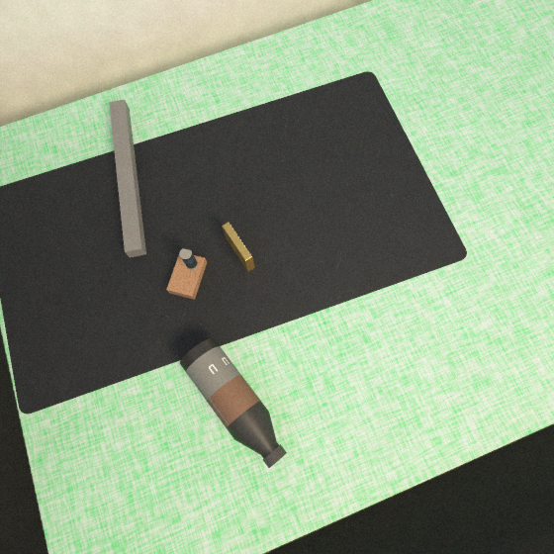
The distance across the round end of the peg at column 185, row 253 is 1.7 cm.
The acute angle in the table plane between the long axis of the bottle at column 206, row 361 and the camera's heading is 34°.
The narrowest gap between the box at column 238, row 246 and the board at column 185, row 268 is 4.4 cm.
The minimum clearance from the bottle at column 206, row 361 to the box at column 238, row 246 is 11.5 cm.
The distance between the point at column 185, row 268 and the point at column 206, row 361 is 15.4 cm.
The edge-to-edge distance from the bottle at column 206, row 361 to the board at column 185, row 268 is 7.4 cm.
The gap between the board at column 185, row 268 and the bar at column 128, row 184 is 5.5 cm.
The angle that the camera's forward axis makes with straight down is 18°.
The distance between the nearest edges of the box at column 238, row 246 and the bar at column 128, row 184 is 12.5 cm.
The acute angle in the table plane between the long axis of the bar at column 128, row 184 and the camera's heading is 6°.
